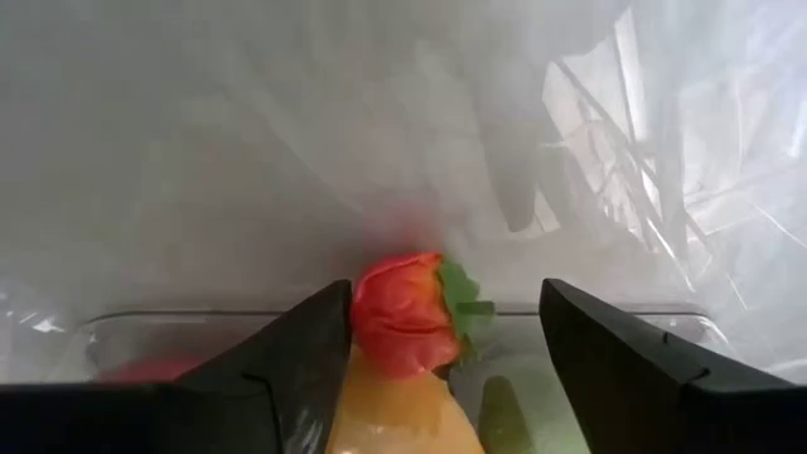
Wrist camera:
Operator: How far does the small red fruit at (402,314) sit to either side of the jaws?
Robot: left by 12 mm
